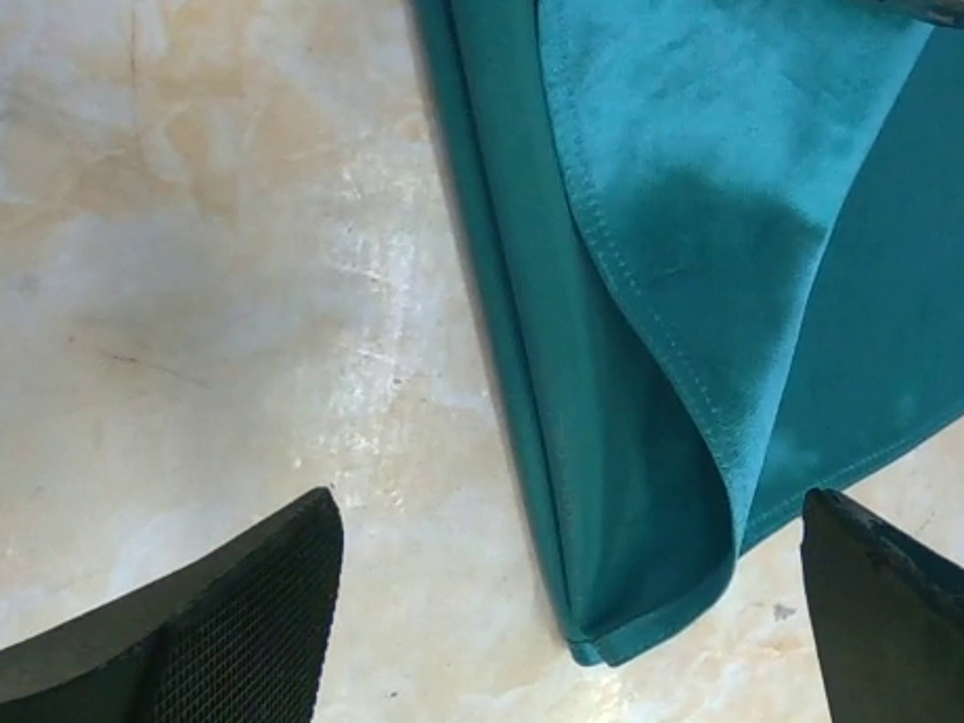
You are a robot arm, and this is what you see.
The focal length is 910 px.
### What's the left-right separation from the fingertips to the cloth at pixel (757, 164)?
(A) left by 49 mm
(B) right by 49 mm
(B) right by 49 mm

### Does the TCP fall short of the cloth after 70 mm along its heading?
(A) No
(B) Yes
(B) Yes

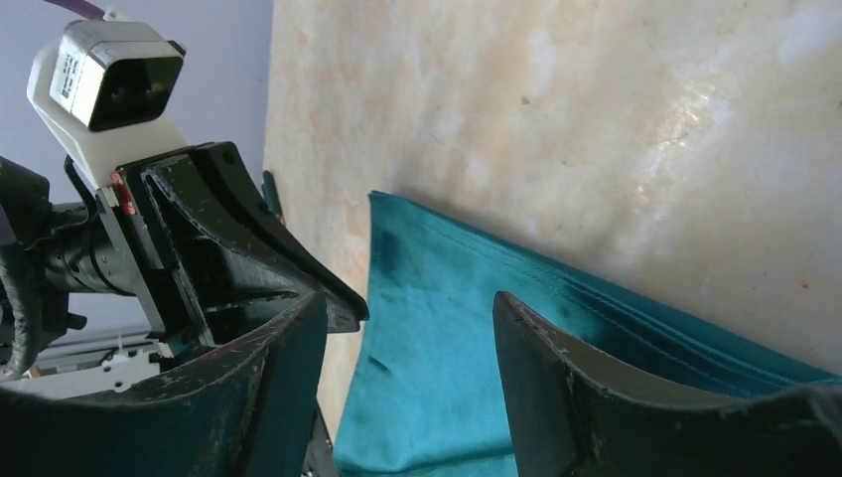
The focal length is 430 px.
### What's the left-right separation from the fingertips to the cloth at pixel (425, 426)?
right by 6 mm

